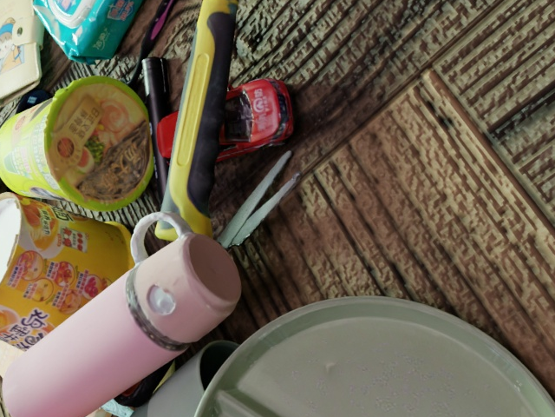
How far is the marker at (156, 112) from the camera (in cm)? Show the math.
Opposite edges: (143, 59), (160, 201)
Real size parallel to the image plane ≈ 12.0 cm
Apparent size = √((160 − 143)² + (201 − 59)²) = 143 px
Focal length ≈ 800 px
Distance = focal length × real size / apparent size = 800 × 12.0 / 143 = 67.1 cm
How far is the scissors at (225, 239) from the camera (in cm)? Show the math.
Opposite edges: (291, 154), (117, 415)
Real size parallel to the image plane ≈ 24.1 cm
Apparent size = √((291 − 117)² + (415 − 154)²) = 314 px
Distance = focal length × real size / apparent size = 800 × 24.1 / 314 = 61.4 cm
